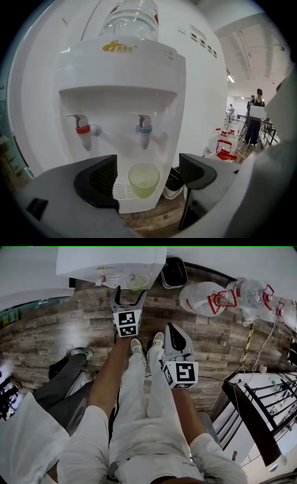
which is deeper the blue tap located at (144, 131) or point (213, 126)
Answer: point (213, 126)
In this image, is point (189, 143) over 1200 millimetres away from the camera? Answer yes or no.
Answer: no
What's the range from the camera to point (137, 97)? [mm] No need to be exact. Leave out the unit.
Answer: 148
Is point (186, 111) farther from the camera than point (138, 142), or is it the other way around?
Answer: point (186, 111)
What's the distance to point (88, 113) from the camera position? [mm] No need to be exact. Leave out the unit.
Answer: 128
